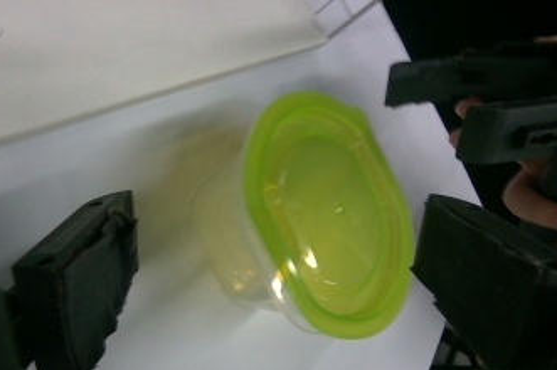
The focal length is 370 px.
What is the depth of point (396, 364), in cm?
24.7
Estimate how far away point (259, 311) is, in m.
0.188
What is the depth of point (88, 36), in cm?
15.6
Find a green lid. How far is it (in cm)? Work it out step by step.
Pixel: (327, 206)
Edge pixels: (280, 99), (379, 329)
Size in the image = sqrt((379 - 280)^2 + (329 - 99)^2) = 250 px
Actual size ≈ 10.0 cm
Depth = focal length * actual size / size in the image = 370 * 10.0 / 250 = 14.8 cm
